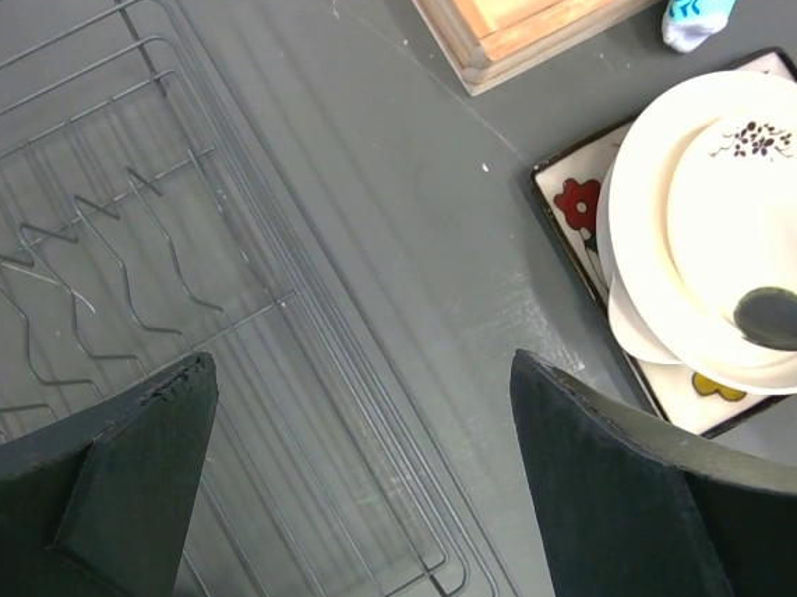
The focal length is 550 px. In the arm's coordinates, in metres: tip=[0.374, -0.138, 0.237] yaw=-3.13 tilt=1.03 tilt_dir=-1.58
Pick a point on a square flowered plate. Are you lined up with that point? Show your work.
Square flowered plate: at (702, 406)
Going straight down, the gripper lands at: (352, 375)
Error right in the picture ≈ 0.230 m
Error up in the picture ≈ -0.021 m
Picture right, in the arm's axes = (cos(yaw), sin(yaw)) = (cos(-3.13), sin(-3.13)) = (-1.000, -0.012)
Picture up, in the arm's axes = (-sin(yaw), cos(yaw)) = (0.012, -1.000)
Move = error right × picture right + error up × picture up = 0.230 × (-1.000, -0.012) + (-0.021) × (0.012, -1.000) = (-0.230, 0.018) m
Target = tip + move = (0.374, -0.138) + (-0.230, 0.018) = (0.144, -0.120) m
Distance to move = √((-0.230)² + 0.018²) = 0.231 m
Lined up (within 0.02 m)? 0.231 ≥ 0.02, so no
